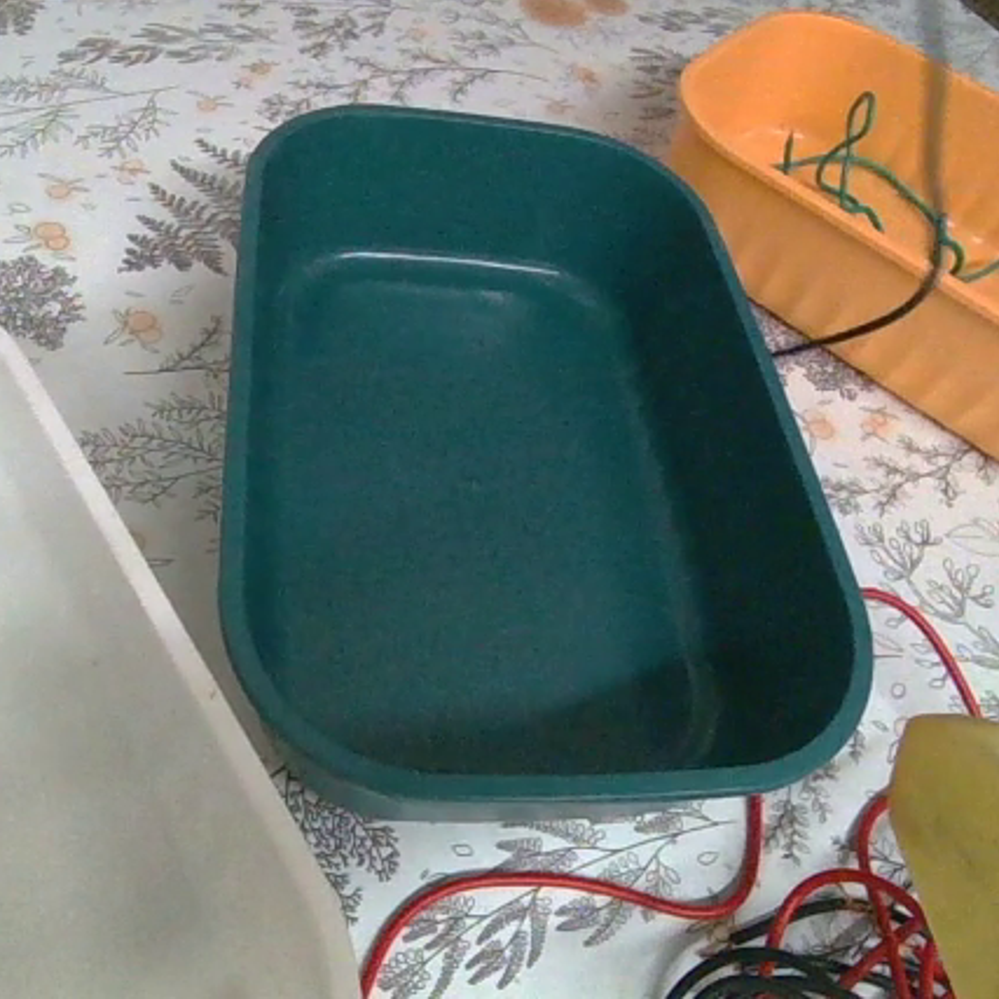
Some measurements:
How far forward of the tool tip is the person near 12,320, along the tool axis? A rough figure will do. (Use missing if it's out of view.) missing
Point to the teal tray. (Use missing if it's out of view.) 246,345
